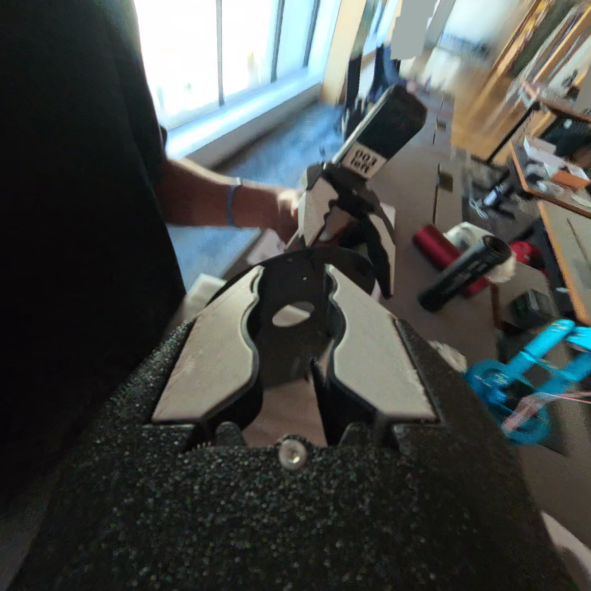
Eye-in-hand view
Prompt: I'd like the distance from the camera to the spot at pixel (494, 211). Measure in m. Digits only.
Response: 3.26

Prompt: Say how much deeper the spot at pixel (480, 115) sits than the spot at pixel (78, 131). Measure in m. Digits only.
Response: 4.57

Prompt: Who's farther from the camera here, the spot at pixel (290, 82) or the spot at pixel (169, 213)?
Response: spot at pixel (290, 82)

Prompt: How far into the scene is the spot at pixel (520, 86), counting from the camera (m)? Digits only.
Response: 3.38

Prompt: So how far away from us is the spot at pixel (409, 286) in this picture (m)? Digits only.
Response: 0.58

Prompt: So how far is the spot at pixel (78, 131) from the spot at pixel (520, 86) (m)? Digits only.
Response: 5.27

